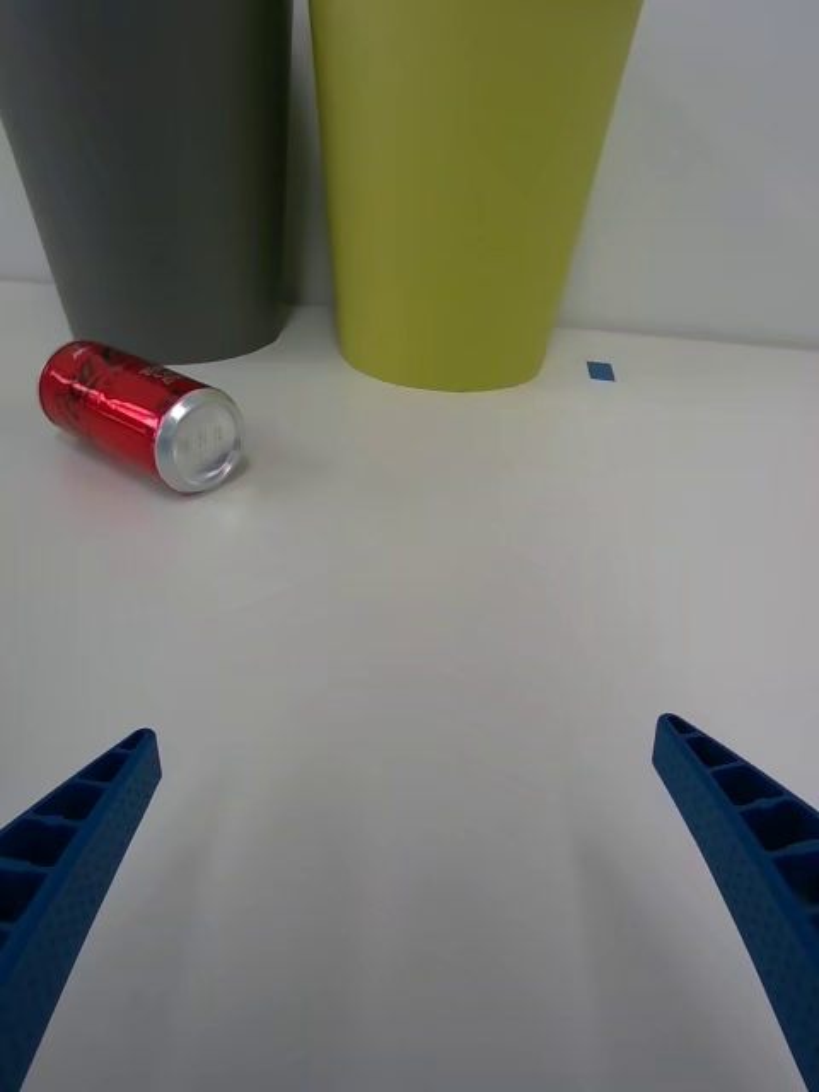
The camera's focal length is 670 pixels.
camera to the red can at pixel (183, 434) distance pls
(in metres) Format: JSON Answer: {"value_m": 0.307}
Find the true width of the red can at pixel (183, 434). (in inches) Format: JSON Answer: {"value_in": 1.9}
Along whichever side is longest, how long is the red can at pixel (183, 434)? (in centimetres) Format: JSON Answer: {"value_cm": 11.0}
